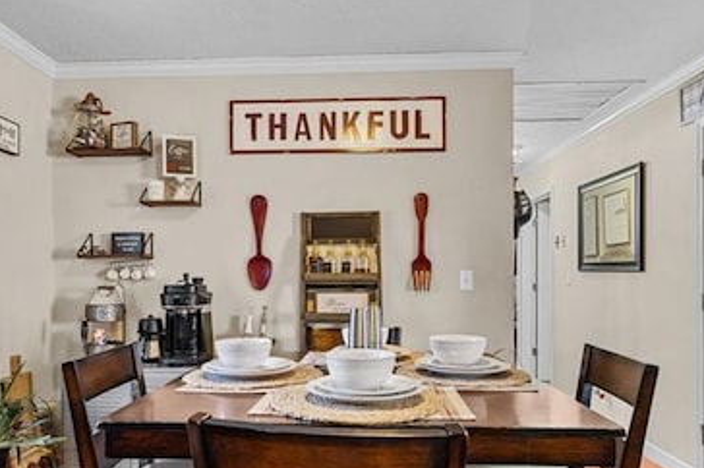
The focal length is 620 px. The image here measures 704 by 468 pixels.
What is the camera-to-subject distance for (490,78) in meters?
3.37

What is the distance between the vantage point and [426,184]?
3.36m

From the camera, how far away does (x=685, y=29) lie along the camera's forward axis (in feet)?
9.97

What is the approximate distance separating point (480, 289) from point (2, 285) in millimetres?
2376

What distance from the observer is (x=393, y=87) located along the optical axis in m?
3.39

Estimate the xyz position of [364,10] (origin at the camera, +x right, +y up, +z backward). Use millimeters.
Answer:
(49, 963, -2785)

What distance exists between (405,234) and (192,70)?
1.45m

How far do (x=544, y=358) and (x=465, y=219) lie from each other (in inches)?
123

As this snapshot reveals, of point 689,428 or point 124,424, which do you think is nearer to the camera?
point 124,424

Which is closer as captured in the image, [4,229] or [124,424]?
[124,424]

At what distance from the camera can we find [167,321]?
10.0 ft

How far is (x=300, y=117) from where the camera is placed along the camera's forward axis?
3387 millimetres

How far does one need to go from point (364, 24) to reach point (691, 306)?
2257mm

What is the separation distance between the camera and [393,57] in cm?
334

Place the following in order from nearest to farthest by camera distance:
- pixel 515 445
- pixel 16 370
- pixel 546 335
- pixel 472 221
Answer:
pixel 515 445 < pixel 16 370 < pixel 472 221 < pixel 546 335

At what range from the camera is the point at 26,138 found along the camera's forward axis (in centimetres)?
312

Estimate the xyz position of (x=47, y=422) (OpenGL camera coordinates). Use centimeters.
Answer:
(-145, -90, -282)

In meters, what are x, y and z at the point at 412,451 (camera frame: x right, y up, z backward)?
(0.08, -0.31, -0.86)

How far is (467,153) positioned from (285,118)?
988 millimetres

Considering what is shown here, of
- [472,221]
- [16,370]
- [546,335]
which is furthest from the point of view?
[546,335]

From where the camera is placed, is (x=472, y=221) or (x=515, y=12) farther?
(x=472, y=221)

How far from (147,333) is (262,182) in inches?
39.4

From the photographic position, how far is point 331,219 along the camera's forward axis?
3.35 m
